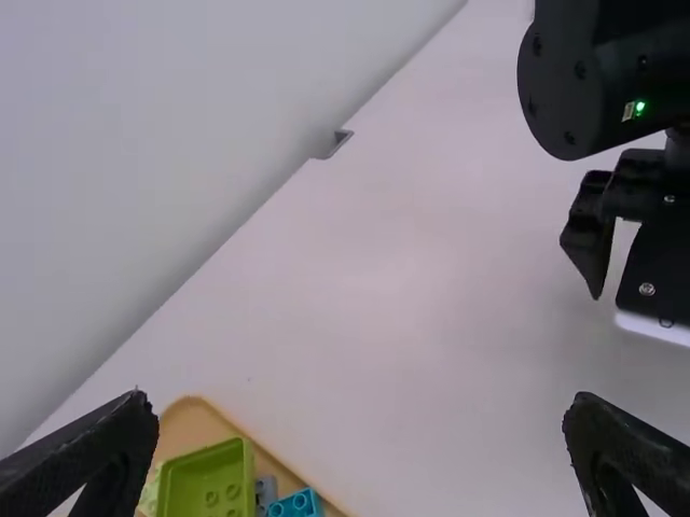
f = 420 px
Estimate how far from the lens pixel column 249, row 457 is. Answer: 11.0 inches.
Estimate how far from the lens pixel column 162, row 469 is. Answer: 11.4 inches.
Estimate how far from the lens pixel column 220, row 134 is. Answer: 19.5 inches.
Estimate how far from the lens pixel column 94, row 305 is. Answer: 17.3 inches.
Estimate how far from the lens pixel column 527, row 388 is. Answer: 11.6 inches.
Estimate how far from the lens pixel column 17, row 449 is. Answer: 16.5 inches.
